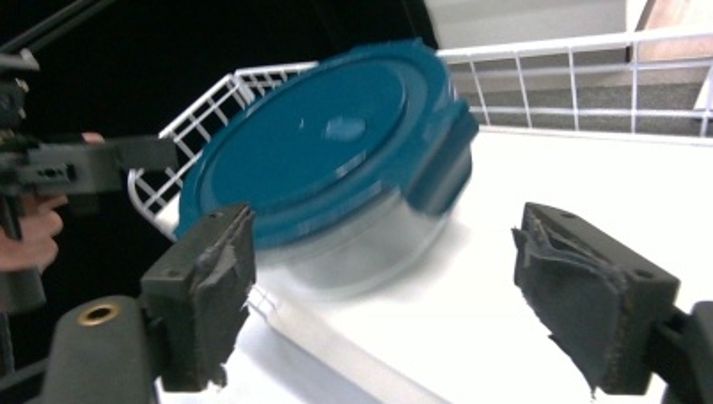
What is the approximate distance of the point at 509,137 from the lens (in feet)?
1.63

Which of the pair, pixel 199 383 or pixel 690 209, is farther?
pixel 690 209

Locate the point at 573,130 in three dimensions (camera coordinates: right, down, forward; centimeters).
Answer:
(25.9, -8.6, 46.1)

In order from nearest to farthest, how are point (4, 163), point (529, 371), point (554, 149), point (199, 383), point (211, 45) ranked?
point (199, 383), point (4, 163), point (529, 371), point (554, 149), point (211, 45)

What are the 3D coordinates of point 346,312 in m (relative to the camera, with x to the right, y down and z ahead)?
(-0.011, 0.122, 0.422)

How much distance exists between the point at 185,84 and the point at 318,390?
94.2cm

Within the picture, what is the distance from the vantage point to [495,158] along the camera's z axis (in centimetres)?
48.1

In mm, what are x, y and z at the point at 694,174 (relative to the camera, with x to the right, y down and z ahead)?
(314, -26, 360)

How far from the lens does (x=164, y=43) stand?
0.99 meters

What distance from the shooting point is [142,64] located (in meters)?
0.97

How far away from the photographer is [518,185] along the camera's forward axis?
43.8 cm

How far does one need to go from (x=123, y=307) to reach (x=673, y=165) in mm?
468

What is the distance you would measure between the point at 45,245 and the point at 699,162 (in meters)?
0.57

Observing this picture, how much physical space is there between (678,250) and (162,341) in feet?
1.30

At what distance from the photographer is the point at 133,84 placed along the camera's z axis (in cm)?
97.5

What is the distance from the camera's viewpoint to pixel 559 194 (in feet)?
1.34

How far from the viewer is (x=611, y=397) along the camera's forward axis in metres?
0.27

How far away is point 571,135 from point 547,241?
0.43 metres

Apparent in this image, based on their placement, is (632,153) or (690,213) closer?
(690,213)

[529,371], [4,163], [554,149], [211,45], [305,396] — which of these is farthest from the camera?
[211,45]

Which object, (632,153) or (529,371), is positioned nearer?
(529,371)

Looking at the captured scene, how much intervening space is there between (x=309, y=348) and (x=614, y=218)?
1.081ft

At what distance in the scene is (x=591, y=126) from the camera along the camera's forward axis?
45.5 cm
